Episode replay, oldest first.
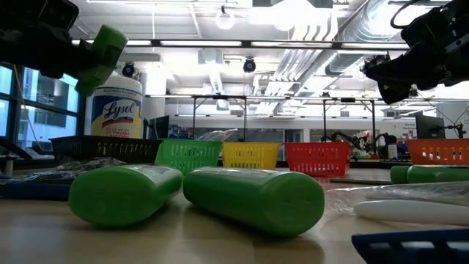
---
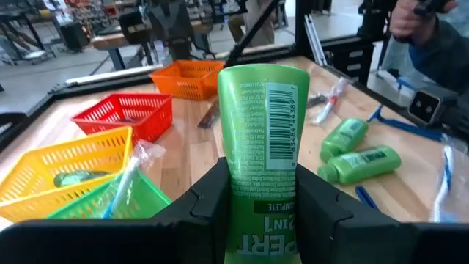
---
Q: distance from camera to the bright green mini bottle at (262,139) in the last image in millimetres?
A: 81 mm
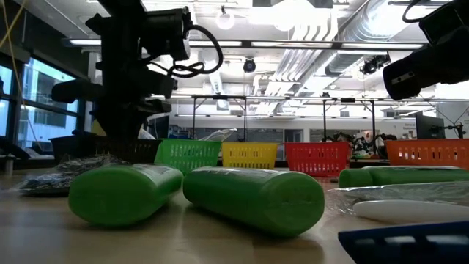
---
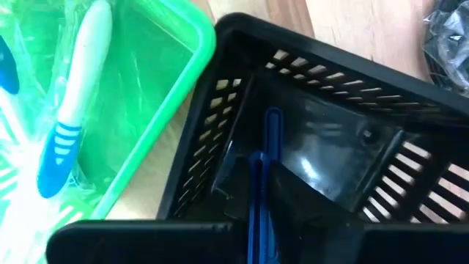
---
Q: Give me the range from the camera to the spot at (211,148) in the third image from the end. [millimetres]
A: 455 mm
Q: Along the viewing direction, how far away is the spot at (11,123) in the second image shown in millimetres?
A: 627 mm
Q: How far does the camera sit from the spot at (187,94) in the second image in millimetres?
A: 641 mm
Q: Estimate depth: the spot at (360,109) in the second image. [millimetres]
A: 502 mm
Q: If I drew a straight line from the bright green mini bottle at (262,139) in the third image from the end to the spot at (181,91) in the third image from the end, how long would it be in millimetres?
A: 597 mm
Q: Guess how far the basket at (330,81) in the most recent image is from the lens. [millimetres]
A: 96 mm
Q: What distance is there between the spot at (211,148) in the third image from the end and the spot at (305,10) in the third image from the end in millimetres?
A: 610 mm
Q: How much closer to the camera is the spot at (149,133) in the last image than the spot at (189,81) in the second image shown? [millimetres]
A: 529 mm
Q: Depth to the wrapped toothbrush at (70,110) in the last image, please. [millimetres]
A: 129 mm
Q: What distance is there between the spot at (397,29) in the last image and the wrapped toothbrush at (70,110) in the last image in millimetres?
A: 181 mm
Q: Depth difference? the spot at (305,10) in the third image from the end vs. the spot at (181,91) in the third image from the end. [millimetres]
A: 136 mm
